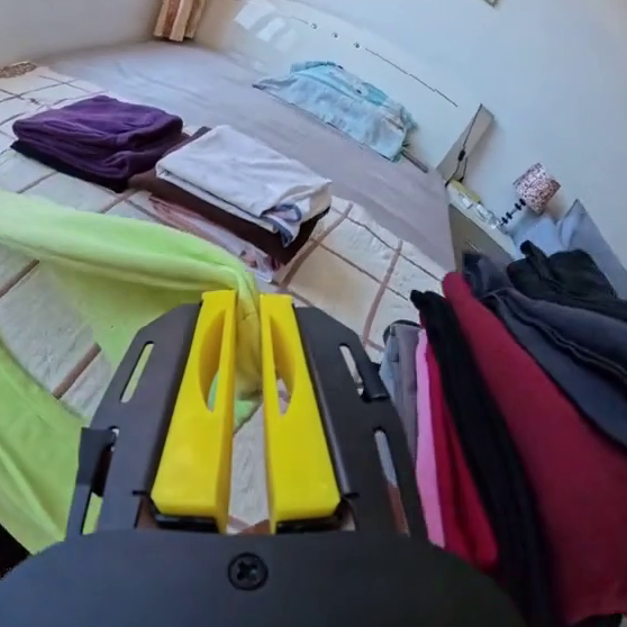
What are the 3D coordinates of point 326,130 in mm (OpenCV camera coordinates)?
(89, -864, 1377)

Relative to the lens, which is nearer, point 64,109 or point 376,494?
point 376,494

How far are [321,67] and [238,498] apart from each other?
2075 mm

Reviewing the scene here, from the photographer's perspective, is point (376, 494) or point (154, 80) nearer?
point (376, 494)

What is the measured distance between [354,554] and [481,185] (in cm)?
238.3

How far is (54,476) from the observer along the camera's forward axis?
240 millimetres

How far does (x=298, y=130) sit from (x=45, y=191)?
103.6 cm

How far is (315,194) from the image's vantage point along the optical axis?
1.844 feet

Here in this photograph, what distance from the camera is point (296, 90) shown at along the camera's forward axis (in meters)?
1.459

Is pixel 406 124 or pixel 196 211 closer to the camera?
pixel 196 211

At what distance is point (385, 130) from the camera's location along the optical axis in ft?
5.031

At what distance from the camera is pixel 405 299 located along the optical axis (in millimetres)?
764

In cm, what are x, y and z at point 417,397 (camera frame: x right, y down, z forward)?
(9.2, 7.0, 26.3)

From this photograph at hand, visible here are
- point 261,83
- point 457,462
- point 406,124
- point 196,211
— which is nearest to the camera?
point 457,462

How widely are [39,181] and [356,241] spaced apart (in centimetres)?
76.8

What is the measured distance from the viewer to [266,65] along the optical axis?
1710 millimetres

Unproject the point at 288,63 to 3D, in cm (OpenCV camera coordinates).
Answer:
(-8.9, -161.4, 168.5)

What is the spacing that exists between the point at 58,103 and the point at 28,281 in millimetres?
776

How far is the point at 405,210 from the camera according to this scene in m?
1.132

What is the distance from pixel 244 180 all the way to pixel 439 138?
1804 mm

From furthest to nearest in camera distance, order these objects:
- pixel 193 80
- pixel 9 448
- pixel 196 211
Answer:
pixel 193 80 > pixel 196 211 > pixel 9 448

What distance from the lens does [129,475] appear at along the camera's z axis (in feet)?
0.180

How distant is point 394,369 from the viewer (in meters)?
0.321
